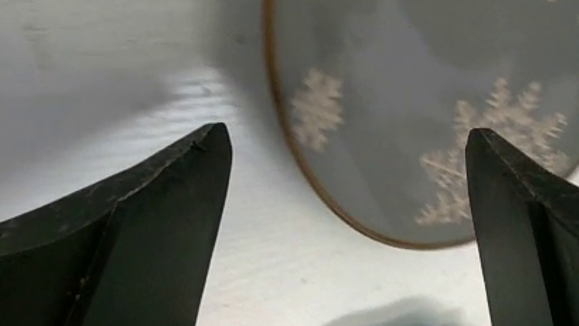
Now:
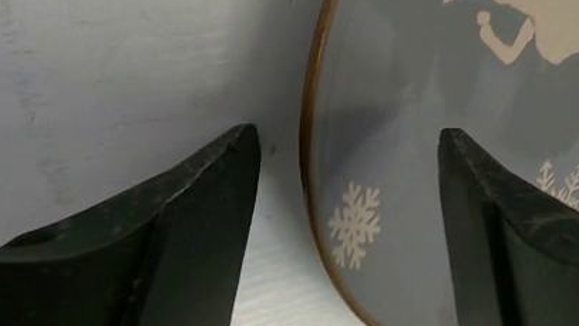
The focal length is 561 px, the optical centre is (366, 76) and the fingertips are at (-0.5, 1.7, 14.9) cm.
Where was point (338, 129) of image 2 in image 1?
[297, 19]
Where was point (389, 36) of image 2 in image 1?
out of view
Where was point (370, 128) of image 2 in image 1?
[329, 20]
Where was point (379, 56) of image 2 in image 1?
out of view
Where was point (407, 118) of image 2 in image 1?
[366, 18]
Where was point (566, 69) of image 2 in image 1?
out of view
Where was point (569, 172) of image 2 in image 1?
[522, 90]
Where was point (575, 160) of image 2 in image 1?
[528, 79]
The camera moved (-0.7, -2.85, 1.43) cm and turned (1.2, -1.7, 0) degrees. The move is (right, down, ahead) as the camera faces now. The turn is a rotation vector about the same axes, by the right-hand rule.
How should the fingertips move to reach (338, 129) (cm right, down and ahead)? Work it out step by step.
Match in image 1: (297, 19)
Lens distortion: small
With the camera's turn undone = (297, 19) rotated by (-1.2, 1.7, 0) degrees = (314, 31)
Shift in y = 31 - 129 = -98 px
Pixels from centre = 31 - 76 = -45 px
Depth = (focal length * move down - pixels from centre * move ahead) / shift = (561 * (-2.85) - (-45) * 1.43) / (-98) = (-1598.85 - (-64.35)) / (-98) = -1534.5 / (-98) = 15.7 cm
Right of the camera = (x - centre x) * depth / focal length = (338 - 366) * 15.7 / 561 = -0.8 cm
Down from the camera = (y - centre y) * depth / focal length = (129 - 76) * 15.7 / 561 = 1.5 cm
Offset = (right, down, depth) - fingertips = (-0.8, 1.5, 15.7) - (-0.5, 1.7, 14.9) = (-0.3, -0.2, 0.8) cm
Would closing now pinch that exact spot? maybe
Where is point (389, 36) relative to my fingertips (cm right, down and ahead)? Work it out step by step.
Match in image 1: out of view, so can't triangulate
Estimated depth ≈ 15.6 cm
Right of the camera = (x - centre x) * depth / focal length = (389 - 366) * 15.6 / 561 = 0.6 cm
Down from the camera = (y - centre y) * depth / focal length = (36 - 76) * 15.6 / 561 = -1.1 cm
Offset = (right, down, depth) - fingertips = (0.6, -1.1, 15.6) - (-0.5, 1.7, 14.9) = (1.1, -2.8, 0.7) cm
Would closing now pinch that exact spot? no
